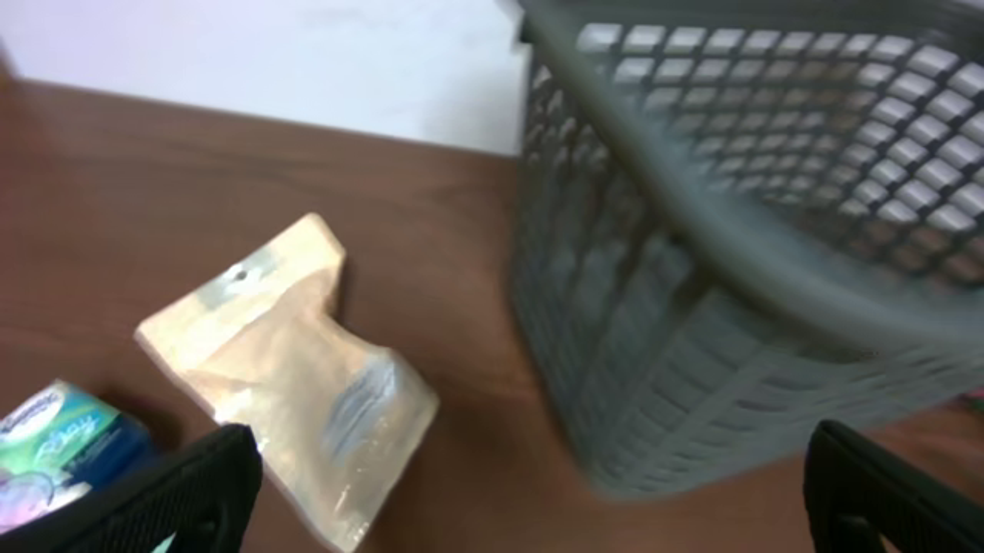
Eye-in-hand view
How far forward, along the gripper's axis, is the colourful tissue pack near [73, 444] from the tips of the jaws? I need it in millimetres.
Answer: 137 millimetres
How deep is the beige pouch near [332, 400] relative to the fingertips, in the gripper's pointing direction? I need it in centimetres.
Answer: 19.2 centimetres
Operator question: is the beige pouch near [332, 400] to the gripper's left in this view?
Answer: yep
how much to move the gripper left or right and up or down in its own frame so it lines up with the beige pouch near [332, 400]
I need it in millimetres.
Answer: left by 108 millimetres, then down by 148 millimetres
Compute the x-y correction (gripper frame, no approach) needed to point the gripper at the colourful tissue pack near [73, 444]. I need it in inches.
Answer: left by 9.3 inches, then down by 5.3 inches
